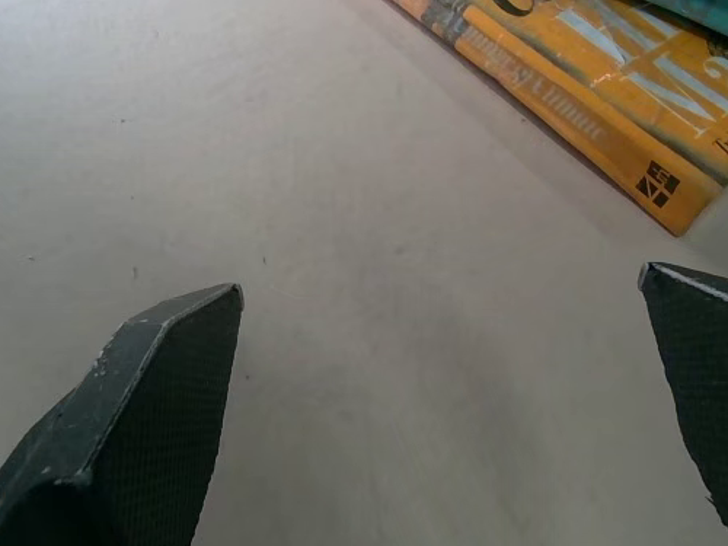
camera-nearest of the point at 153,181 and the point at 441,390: the point at 441,390
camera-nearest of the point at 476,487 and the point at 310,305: the point at 476,487
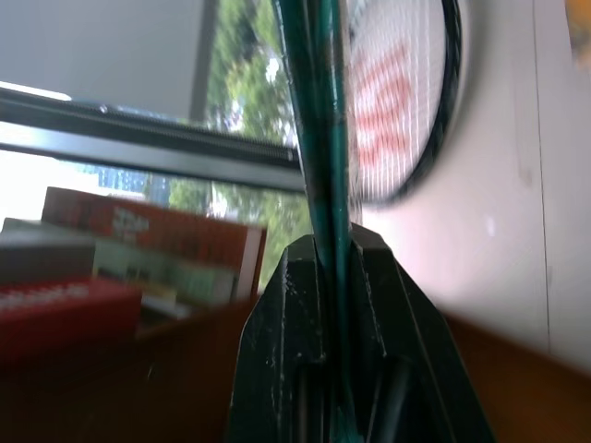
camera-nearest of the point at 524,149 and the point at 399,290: the point at 399,290
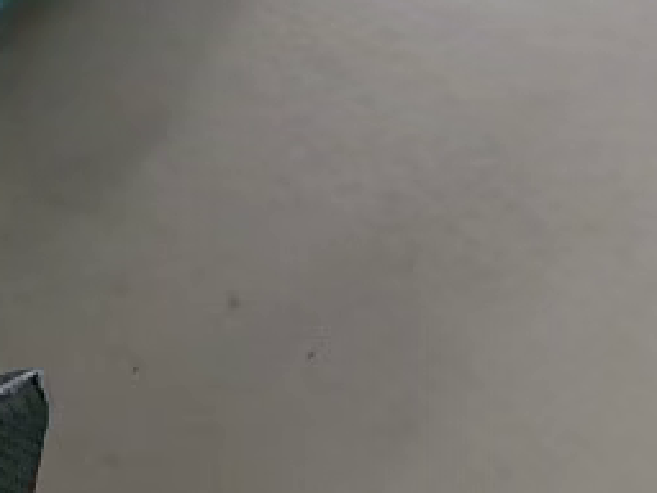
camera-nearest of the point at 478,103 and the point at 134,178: the point at 134,178
